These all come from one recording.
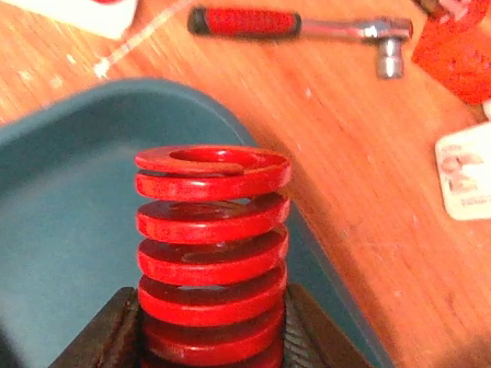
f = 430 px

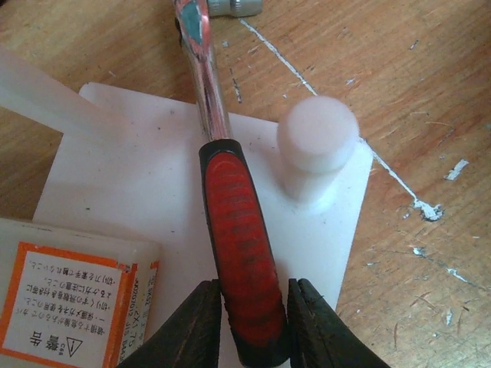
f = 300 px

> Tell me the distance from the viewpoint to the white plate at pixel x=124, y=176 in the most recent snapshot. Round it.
Somewhere near 11 centimetres.
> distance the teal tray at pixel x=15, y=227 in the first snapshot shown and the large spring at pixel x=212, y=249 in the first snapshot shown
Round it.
The distance is about 15 centimetres.
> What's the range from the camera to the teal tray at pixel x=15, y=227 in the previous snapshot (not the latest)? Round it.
Around 19 centimetres.
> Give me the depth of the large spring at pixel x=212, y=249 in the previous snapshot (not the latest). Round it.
Depth: 7 centimetres.
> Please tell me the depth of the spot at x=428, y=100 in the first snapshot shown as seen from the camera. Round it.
Roughly 31 centimetres from the viewpoint.
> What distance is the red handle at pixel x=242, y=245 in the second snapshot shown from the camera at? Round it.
The camera is 8 centimetres from the red handle at pixel x=242, y=245 in the second snapshot shown.
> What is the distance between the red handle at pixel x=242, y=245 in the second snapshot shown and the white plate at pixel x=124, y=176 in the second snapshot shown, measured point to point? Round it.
The distance is about 6 centimetres.
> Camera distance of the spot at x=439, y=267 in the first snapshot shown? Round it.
Roughly 29 centimetres from the viewpoint.
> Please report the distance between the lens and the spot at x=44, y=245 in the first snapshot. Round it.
Maybe 19 centimetres.
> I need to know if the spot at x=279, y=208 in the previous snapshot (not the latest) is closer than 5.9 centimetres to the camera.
no
